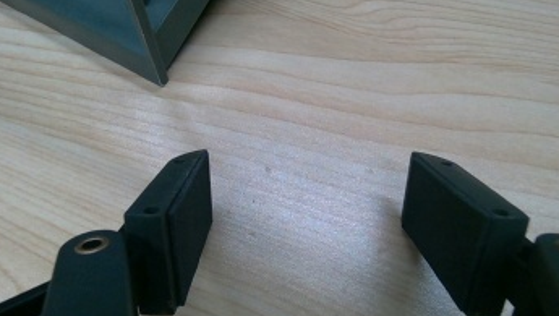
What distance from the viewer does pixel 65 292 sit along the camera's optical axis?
0.172ft

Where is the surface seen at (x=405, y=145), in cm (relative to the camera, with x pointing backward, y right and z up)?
(-12.0, 4.3, 0.4)

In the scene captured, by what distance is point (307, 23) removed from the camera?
150 millimetres

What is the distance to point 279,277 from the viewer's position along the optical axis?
0.098 meters

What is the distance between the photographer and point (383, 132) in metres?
0.122

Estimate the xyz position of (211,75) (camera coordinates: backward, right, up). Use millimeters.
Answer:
(-135, -26, 32)

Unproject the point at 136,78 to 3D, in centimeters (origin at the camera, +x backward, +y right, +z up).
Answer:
(-13.5, -5.4, 3.0)

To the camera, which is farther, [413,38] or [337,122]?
[413,38]

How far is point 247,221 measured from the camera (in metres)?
0.106

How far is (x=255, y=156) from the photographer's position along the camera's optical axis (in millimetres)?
117

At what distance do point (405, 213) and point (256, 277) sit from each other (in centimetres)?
4.7

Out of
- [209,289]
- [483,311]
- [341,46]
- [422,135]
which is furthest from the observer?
[341,46]

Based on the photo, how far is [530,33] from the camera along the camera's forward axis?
14.8 centimetres

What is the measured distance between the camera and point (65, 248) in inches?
2.41

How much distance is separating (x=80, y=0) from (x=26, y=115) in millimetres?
48

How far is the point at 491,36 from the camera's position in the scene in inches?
5.80

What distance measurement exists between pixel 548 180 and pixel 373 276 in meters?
0.068

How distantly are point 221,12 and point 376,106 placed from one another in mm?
80

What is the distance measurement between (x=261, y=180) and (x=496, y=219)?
0.067m

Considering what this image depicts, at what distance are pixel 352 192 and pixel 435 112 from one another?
0.045 metres

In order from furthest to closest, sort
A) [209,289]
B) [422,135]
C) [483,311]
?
[422,135] → [209,289] → [483,311]

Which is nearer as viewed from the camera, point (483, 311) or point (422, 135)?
point (483, 311)

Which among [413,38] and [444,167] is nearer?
[444,167]
